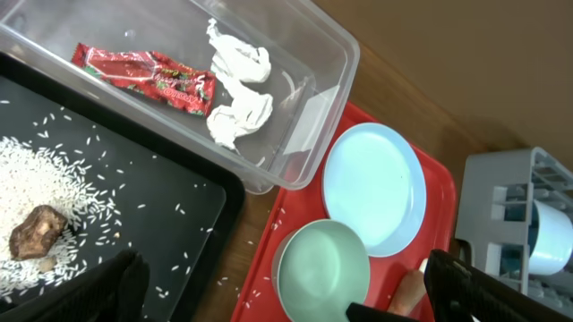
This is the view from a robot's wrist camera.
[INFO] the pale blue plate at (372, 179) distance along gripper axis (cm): 30
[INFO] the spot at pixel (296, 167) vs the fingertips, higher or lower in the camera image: higher
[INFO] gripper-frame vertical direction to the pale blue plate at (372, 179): down
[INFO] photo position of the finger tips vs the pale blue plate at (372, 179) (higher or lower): lower
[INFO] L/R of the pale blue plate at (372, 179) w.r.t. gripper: right
